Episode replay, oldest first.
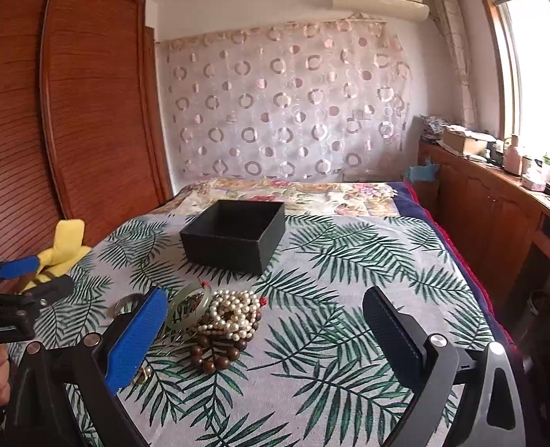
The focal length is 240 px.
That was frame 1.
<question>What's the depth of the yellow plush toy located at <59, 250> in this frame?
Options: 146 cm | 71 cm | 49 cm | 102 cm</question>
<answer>49 cm</answer>
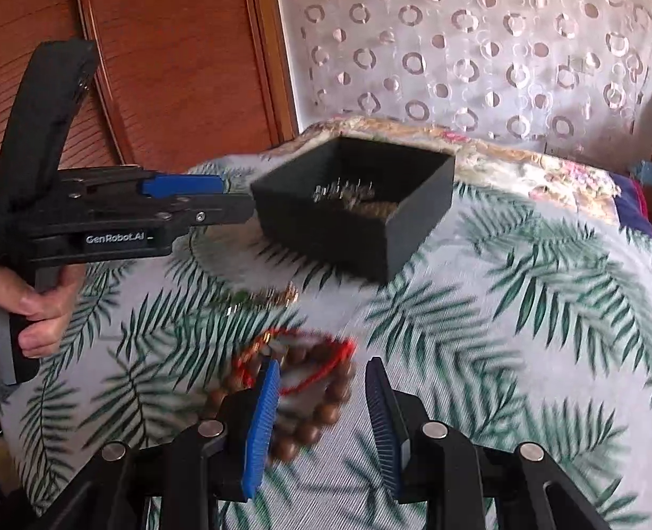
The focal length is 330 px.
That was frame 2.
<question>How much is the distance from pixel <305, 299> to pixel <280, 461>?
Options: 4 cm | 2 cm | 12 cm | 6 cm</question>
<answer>12 cm</answer>
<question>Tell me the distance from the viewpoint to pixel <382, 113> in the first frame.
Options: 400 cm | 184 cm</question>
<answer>184 cm</answer>
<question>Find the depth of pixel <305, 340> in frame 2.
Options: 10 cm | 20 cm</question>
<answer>20 cm</answer>
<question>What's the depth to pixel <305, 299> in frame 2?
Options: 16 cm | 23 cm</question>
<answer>23 cm</answer>
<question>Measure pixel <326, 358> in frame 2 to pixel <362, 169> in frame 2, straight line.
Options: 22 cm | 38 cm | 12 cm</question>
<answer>22 cm</answer>
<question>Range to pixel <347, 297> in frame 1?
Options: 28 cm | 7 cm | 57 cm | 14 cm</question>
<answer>28 cm</answer>
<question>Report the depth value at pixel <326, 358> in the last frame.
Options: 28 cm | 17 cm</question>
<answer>17 cm</answer>
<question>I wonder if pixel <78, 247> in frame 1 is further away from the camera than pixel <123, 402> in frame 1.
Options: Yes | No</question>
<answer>Yes</answer>
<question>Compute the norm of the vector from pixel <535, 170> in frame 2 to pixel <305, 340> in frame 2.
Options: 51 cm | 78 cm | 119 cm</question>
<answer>119 cm</answer>
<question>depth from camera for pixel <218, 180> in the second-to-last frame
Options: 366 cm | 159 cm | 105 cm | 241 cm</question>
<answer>159 cm</answer>
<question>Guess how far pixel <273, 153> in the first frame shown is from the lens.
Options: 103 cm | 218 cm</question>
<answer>218 cm</answer>
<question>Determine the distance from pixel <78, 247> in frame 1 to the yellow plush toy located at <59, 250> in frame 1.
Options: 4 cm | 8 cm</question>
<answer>8 cm</answer>
